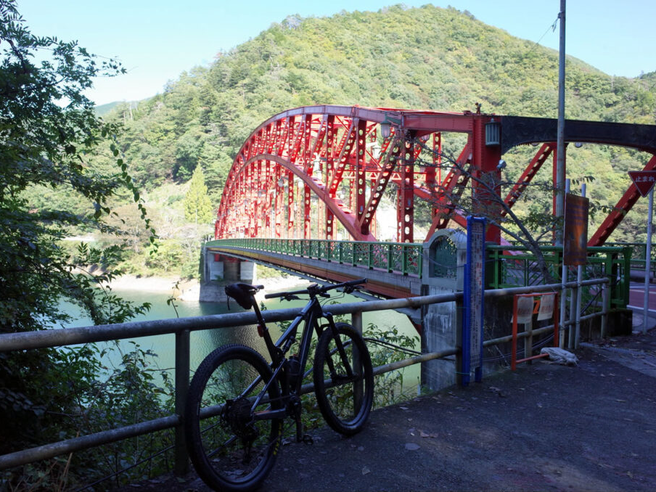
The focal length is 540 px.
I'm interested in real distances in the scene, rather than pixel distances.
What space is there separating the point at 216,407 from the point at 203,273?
159ft

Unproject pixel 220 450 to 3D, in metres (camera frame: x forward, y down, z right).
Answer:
(2.98, 1.14, -0.60)

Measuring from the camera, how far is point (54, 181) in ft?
18.7

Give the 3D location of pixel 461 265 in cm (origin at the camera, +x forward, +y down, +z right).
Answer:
(596, 22, 148)

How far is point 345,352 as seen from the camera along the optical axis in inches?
150

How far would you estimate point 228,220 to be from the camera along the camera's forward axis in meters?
55.3

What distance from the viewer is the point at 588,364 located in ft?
21.1

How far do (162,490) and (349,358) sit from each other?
181 centimetres

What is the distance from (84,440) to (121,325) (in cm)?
56

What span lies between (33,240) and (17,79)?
83.5 inches

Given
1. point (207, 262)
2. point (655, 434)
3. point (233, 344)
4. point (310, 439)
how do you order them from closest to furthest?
point (233, 344) < point (310, 439) < point (655, 434) < point (207, 262)

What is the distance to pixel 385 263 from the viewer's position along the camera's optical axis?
44.1 feet

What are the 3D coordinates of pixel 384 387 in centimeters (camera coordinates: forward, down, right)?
(746, 196, 78)

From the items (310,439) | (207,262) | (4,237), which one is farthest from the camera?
(207,262)

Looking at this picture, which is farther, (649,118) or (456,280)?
(649,118)

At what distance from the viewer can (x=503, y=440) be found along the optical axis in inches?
151

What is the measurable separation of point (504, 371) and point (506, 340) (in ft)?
1.34

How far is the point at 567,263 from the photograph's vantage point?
6586 mm

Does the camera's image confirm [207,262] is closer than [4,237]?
No

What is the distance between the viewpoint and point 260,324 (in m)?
3.06

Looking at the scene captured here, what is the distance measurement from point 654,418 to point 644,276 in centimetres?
1859

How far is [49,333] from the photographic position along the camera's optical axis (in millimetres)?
2446

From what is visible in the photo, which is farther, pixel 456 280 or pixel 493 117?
pixel 493 117
